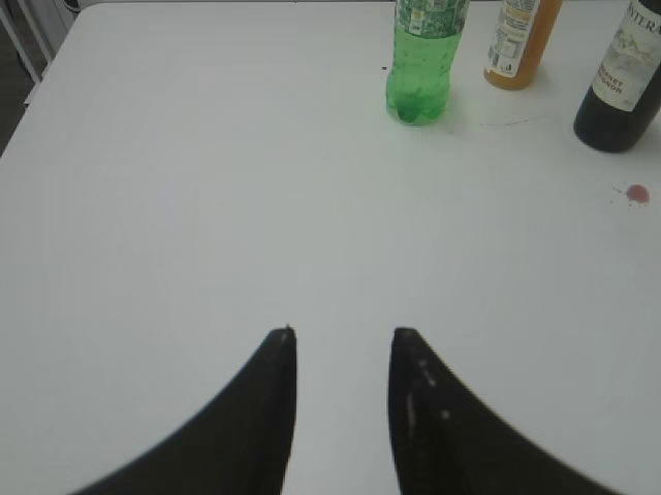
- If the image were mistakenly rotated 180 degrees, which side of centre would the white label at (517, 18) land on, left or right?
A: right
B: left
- B: left
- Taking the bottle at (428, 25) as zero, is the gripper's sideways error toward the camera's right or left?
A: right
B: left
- B: left
